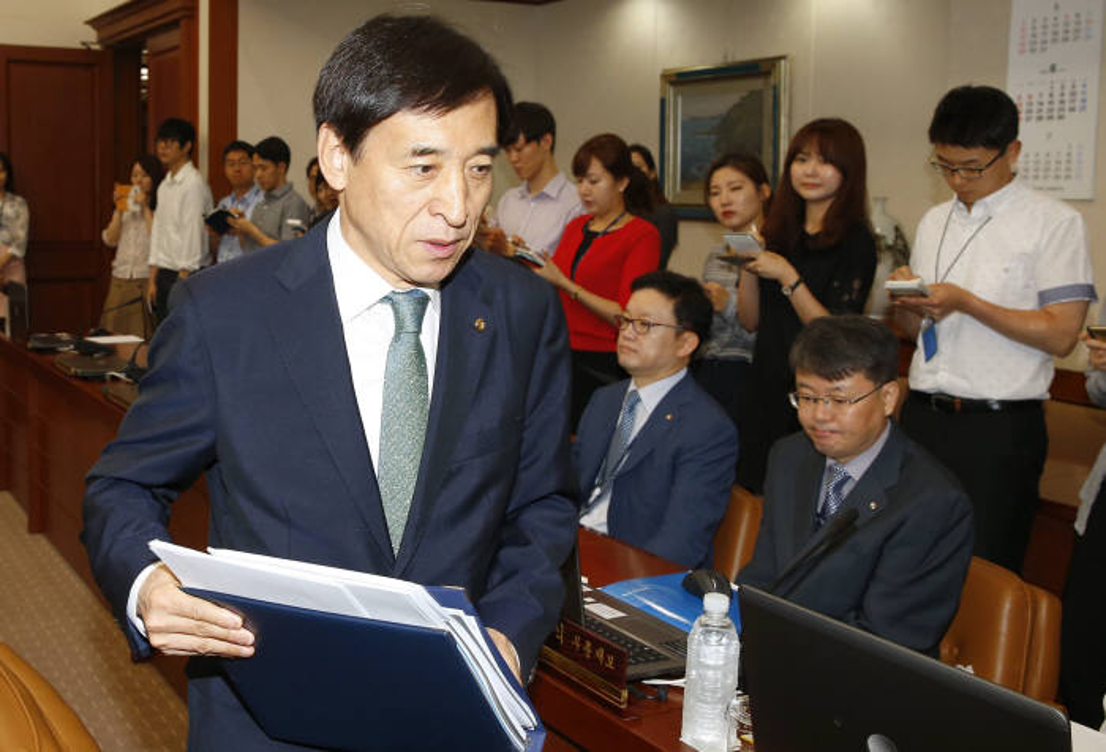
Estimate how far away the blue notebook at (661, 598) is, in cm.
213.1
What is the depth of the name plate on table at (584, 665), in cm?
171.9
